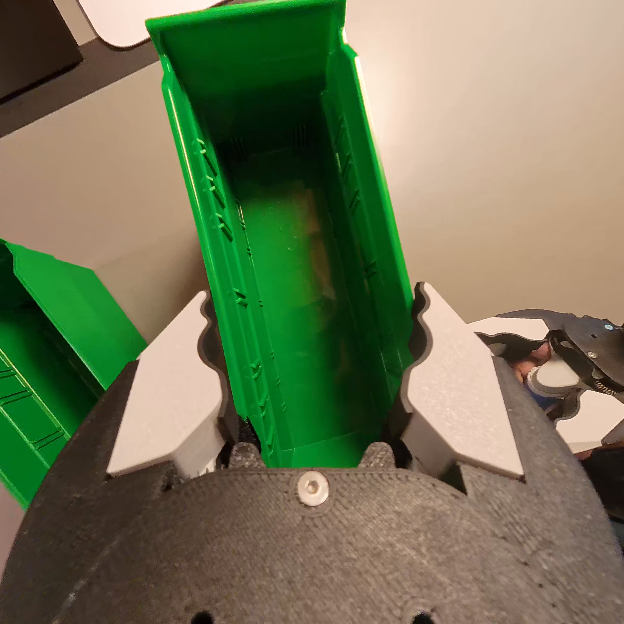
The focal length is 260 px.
### I want to know how far the spot at pixel (375, 234) is from the camera. Use metres. No need to be exact.
0.15 meters

### how far away is the spot at pixel (48, 345) from the spot at pixel (243, 331)
Use metres. No need to be exact.
0.27 meters

### Is it the spot at pixel (552, 408) or the spot at pixel (598, 361) that's closer to the camera?
the spot at pixel (598, 361)

